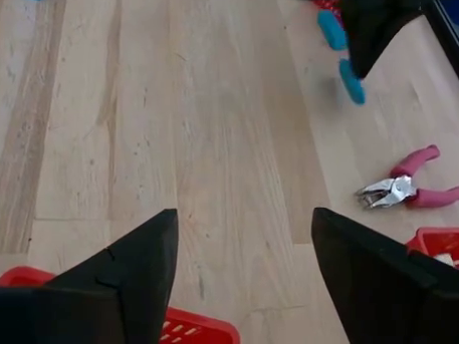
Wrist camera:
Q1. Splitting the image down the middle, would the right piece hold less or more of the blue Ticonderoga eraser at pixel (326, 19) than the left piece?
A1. more

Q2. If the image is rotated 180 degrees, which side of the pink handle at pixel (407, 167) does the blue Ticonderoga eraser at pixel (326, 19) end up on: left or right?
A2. right

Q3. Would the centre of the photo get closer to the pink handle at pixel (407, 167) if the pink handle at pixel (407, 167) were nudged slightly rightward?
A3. no

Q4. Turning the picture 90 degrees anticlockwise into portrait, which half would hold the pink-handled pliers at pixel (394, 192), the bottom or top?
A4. top

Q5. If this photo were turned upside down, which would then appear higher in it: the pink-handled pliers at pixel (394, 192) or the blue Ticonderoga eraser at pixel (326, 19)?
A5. the pink-handled pliers

